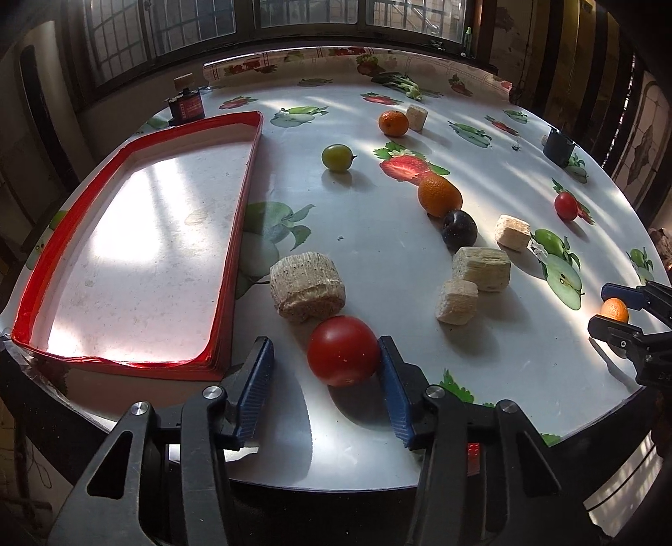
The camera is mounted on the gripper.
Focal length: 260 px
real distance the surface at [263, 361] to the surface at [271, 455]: 4.6 cm
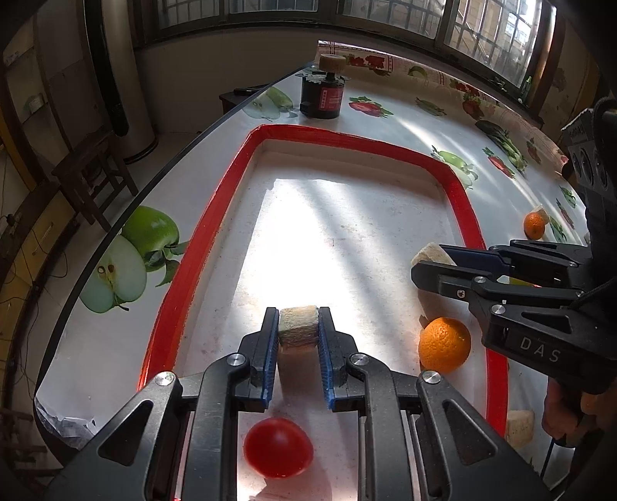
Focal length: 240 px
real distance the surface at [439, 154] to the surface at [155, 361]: 37.4 cm
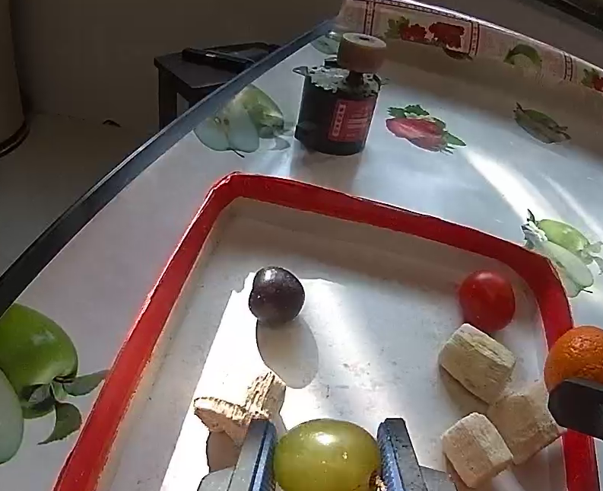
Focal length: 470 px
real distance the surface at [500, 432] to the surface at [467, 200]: 19.8 cm
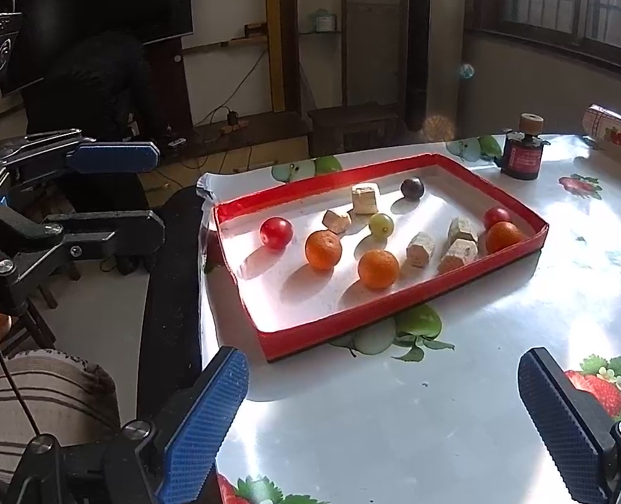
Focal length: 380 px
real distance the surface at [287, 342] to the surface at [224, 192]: 26.2 cm
